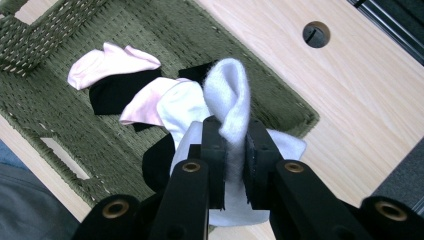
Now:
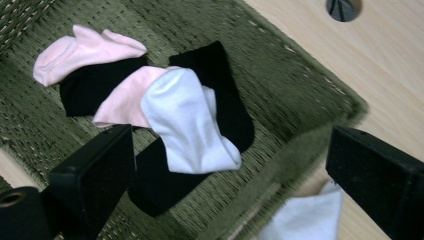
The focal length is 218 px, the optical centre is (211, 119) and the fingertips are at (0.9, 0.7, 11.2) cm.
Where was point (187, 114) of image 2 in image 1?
[193, 116]
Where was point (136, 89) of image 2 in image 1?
[153, 95]
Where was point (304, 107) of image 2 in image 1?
[281, 114]
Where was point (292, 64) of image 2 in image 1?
[271, 84]
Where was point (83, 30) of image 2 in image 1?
[111, 46]
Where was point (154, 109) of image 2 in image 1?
[168, 112]
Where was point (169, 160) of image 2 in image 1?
[176, 151]
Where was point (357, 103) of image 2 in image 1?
[312, 114]
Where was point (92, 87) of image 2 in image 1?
[116, 92]
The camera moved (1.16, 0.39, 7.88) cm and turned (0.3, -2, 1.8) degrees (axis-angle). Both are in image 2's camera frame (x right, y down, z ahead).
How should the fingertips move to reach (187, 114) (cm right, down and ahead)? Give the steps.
In image 1: (193, 116)
Lens distortion: small
Corrected for the turn = (193, 116) rotated by (-0.3, 2, -1.8) degrees = (201, 118)
Disparity in x = 201 - 187 = 14 px
Pixels from centre = 201 - 211 = -10 px
Depth = (focal length × move right - pixels from centre × move ahead) / disparity = (218 × 1.16 - (-10) × 7.88) / 14 = (252.88 - (-78.8)) / 14 = 331.68 / 14 = 23.7 cm
Right of the camera = (x - centre x) × depth / focal length = (187 - 211) × 23.7 / 218 = -2.6 cm
Down from the camera = (y - centre y) × depth / focal length = (114 - 119) × 23.7 / 218 = -0.5 cm
From the fingertips = (right, down, depth) - fingertips = (-2.6, -0.5, 23.7) - (0.9, 0.7, 11.2) = (-3.5, -1.2, 12.5) cm
Is that point where the fingertips would close? no
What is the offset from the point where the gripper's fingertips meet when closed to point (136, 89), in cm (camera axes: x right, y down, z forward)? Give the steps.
In image 1: (153, 95)
Lens distortion: small
Corrected for the turn = (153, 95) rotated by (-0.3, 2, -1.8) degrees = (160, 98)
Disparity in x = 160 - 136 = 24 px
Pixels from centre = 160 - 211 = -51 px
Depth = (focal length × move right - pixels from centre × move ahead) / disparity = (218 × 1.16 - (-51) × 7.88) / 24 = (252.88 - (-401.88)) / 24 = 654.76 / 24 = 27.3 cm
Right of the camera = (x - centre x) × depth / focal length = (136 - 211) × 27.3 / 218 = -9.4 cm
Down from the camera = (y - centre y) × depth / focal length = (89 - 119) × 27.3 / 218 = -3.8 cm
From the fingertips = (right, down, depth) - fingertips = (-9.4, -3.8, 27.3) - (0.9, 0.7, 11.2) = (-10.3, -4.5, 16.1) cm
Is that point where the fingertips would close? no
